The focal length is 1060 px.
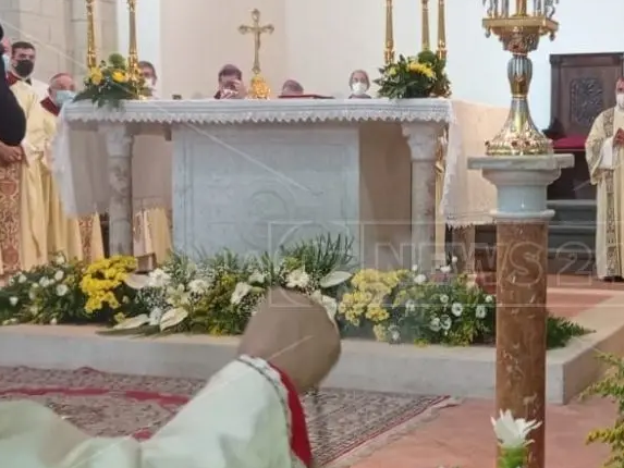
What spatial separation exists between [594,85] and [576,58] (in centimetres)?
32

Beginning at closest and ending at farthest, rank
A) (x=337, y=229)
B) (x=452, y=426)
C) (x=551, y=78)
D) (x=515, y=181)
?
(x=515, y=181)
(x=452, y=426)
(x=337, y=229)
(x=551, y=78)

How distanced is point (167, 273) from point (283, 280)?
0.88 m

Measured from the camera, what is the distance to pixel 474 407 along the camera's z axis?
396cm

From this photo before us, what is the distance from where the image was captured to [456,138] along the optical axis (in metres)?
4.80

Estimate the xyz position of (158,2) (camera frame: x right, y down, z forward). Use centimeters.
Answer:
(-115, -175, 828)

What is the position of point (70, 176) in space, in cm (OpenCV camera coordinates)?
(-119, -28, 545)

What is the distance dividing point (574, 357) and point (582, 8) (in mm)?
7032

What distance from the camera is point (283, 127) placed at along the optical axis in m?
5.17

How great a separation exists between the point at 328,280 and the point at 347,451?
746 mm

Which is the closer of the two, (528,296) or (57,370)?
(528,296)

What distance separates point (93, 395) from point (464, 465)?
1.19 metres

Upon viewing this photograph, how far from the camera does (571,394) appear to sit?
4.05m

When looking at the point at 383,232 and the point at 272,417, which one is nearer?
the point at 272,417

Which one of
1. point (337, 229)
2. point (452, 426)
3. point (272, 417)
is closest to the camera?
point (272, 417)

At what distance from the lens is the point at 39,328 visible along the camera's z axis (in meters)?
4.49

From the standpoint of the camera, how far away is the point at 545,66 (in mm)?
10442

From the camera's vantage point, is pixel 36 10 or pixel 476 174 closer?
pixel 36 10

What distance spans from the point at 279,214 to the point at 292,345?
13.5 feet

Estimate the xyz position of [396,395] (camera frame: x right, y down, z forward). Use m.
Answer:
(0.34, 0.65, 4.20)

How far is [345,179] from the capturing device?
16.5ft

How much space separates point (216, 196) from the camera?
5.22 meters

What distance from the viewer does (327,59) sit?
1144cm
